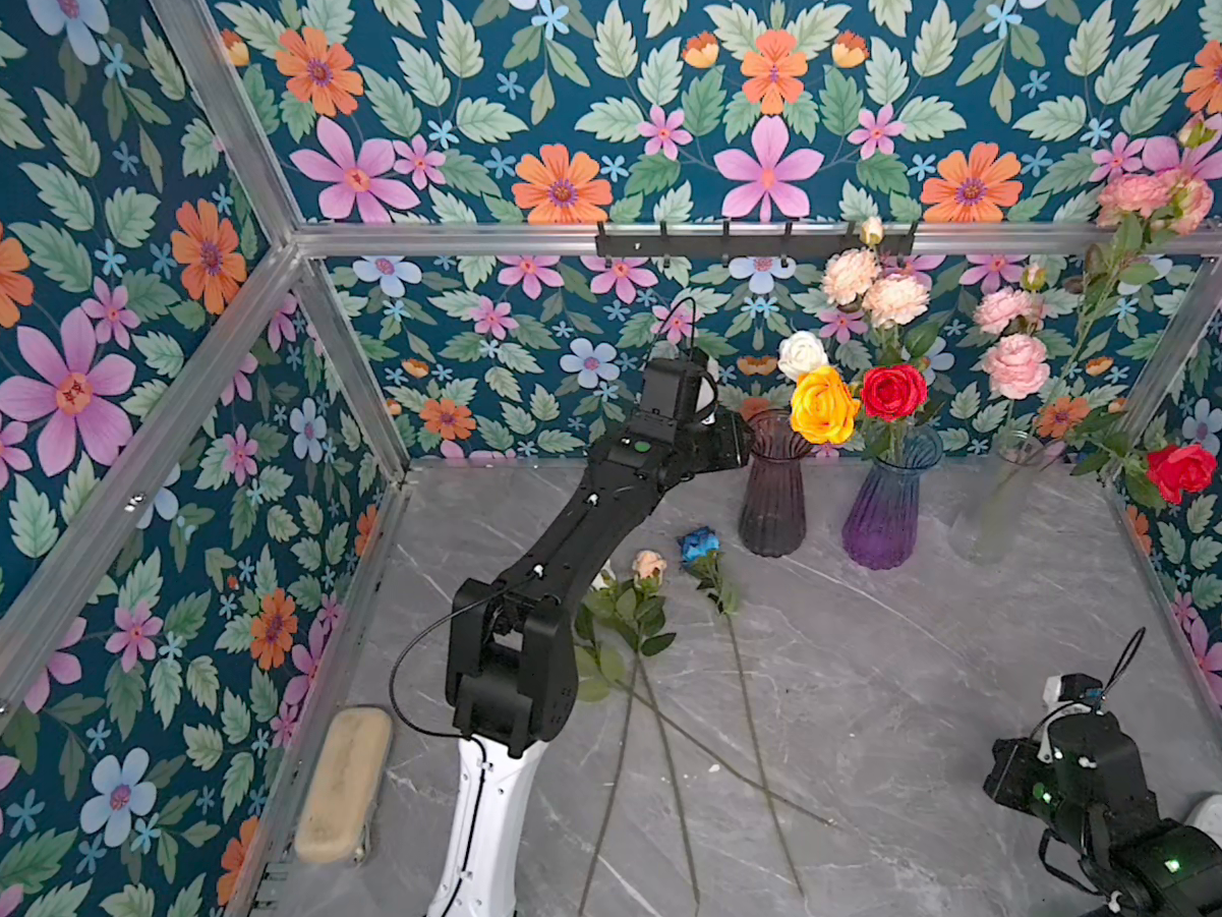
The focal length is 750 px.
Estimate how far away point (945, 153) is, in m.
0.88
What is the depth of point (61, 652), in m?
0.66
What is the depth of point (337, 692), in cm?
99.9
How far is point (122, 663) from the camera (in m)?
0.71
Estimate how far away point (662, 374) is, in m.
0.75
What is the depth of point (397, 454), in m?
1.23
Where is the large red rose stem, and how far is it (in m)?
(894, 393), 0.694 m
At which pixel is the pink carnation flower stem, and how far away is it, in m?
(1016, 357), 0.874 m
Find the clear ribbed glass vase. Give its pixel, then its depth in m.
(1002, 505), 1.027 m
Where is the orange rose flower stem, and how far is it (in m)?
(824, 408), 0.700 m
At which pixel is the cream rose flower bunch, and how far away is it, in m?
(860, 277), 0.880 m
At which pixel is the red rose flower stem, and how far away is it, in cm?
(1161, 477), 71.4 cm
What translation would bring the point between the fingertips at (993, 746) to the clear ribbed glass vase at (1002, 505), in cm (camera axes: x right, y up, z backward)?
8.7, 27.4, -20.0
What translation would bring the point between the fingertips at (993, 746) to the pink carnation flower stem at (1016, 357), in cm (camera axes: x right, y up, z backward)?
4.5, 44.2, -4.8
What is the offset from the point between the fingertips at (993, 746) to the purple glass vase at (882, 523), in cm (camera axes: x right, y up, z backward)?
-8.0, 24.9, -19.3
